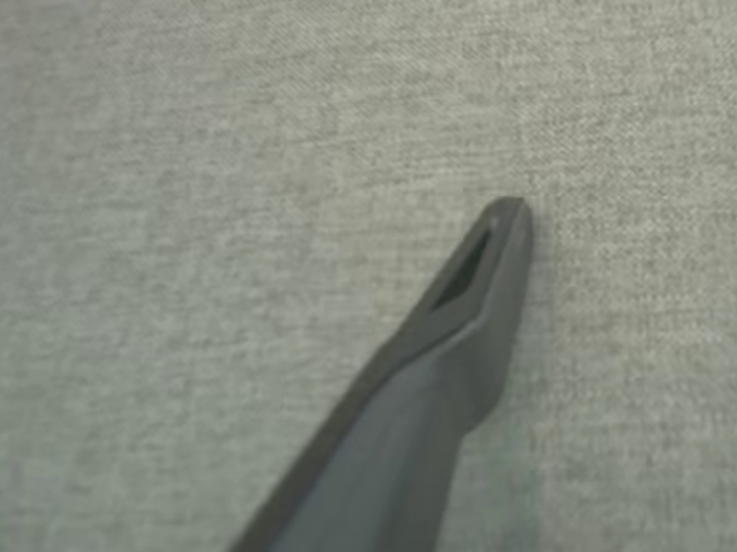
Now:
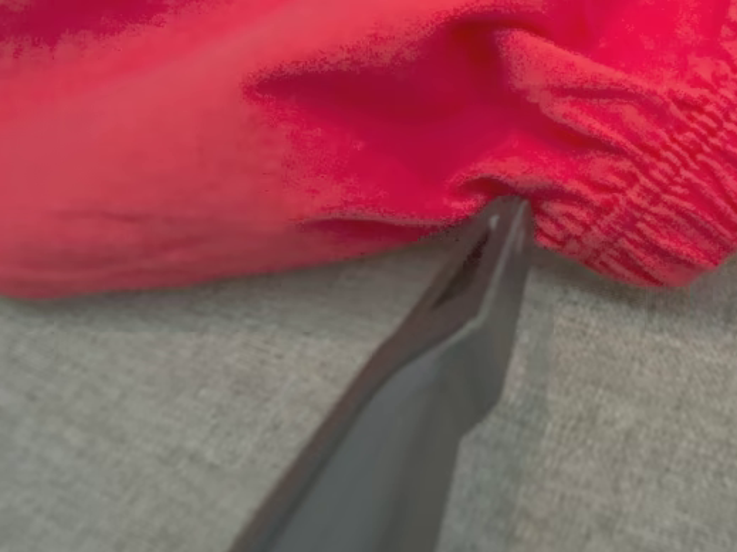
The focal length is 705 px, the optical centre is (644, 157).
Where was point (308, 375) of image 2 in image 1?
out of view
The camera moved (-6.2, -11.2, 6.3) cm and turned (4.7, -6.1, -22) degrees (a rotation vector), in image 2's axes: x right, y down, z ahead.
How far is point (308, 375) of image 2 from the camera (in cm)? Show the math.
Same point in image 1: out of view, so can't triangulate
Depth ≈ 11.0 cm
